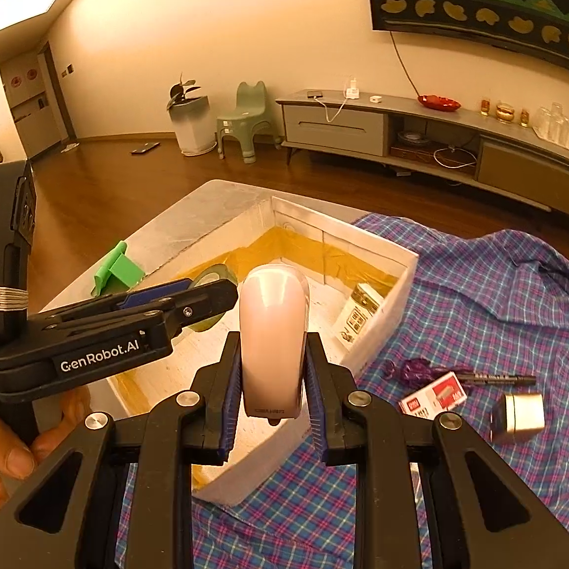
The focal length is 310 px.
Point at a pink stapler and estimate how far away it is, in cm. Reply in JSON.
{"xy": [273, 347], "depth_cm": 10.1}
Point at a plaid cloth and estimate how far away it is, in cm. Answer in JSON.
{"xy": [495, 283], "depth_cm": 39.5}
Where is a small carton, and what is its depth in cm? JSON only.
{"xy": [359, 313], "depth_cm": 33.5}
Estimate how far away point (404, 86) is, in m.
1.40
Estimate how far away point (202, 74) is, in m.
2.11
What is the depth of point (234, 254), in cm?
41.8
